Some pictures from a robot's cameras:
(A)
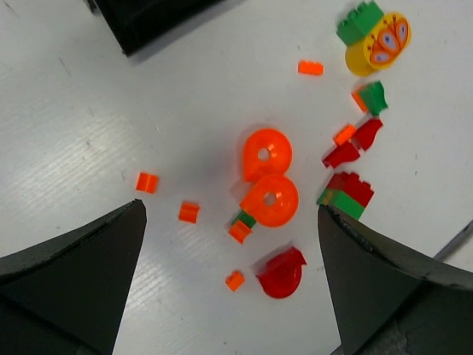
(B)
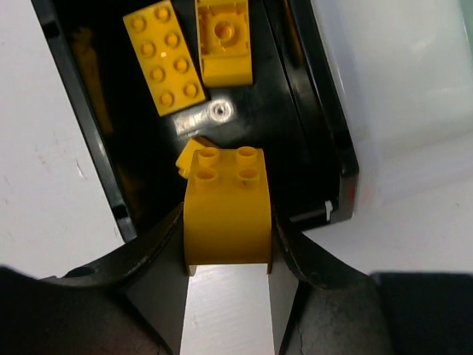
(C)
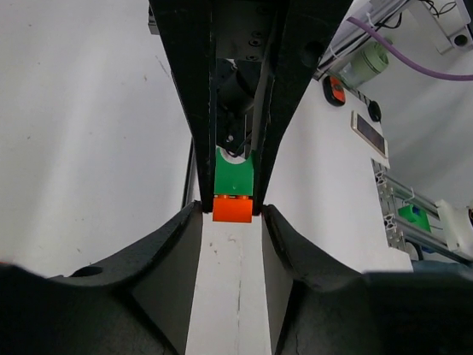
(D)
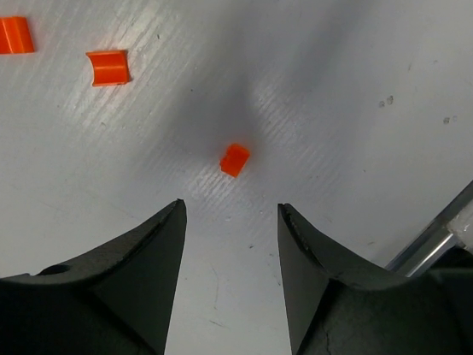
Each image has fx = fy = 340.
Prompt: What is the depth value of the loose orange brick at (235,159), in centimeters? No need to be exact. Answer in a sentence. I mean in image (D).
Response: The camera's distance to the loose orange brick at (235,159) comes out to 19 cm.

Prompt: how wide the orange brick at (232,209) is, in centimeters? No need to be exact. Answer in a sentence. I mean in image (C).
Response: The estimated width of the orange brick at (232,209) is 1 cm.

